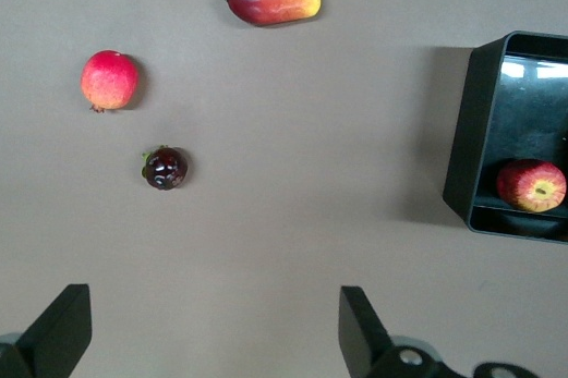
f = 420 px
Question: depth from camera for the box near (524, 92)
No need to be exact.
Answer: 23in

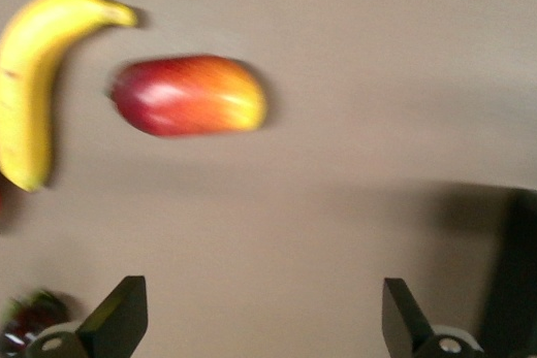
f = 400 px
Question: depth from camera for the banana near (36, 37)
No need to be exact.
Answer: 13in

